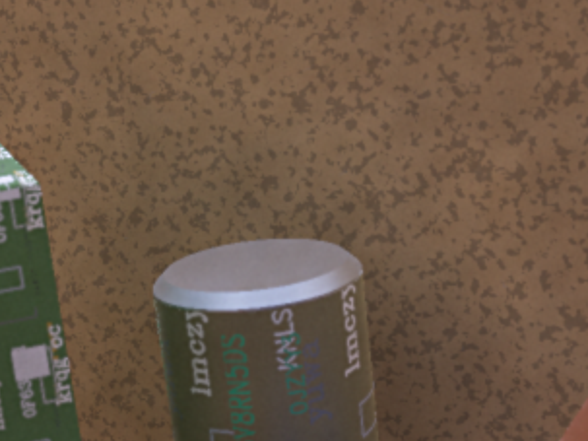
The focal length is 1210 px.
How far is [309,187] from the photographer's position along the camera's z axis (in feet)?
1.433

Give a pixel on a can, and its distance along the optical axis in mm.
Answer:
(272, 434), 362 mm

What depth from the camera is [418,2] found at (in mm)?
405

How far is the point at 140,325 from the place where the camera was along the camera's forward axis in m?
0.480

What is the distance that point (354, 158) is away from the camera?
428 millimetres

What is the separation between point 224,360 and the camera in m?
0.358

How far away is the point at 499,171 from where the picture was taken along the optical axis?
410mm

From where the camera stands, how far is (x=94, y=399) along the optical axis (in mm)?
499

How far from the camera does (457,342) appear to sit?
43.2 cm
